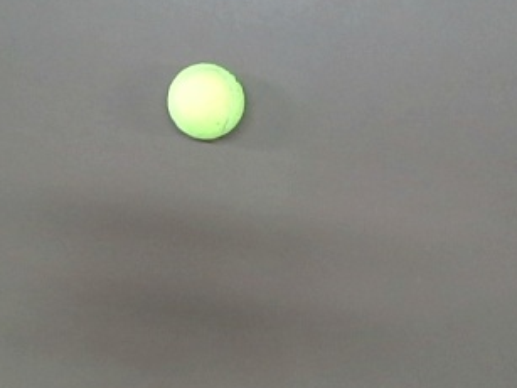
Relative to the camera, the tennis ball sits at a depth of 55.7cm.
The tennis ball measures 6.7cm across.
